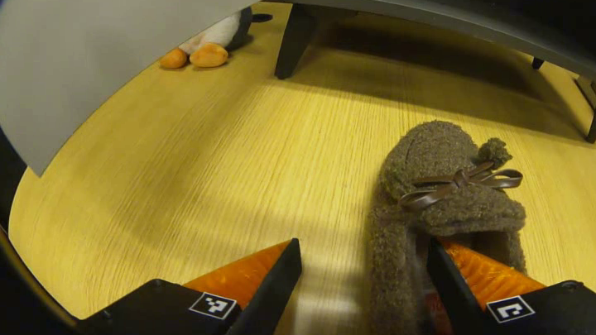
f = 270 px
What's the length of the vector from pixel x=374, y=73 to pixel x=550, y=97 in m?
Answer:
0.293 m.
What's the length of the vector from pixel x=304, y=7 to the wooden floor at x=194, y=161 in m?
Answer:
0.181 m.
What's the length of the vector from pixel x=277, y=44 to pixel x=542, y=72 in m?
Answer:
0.472 m.
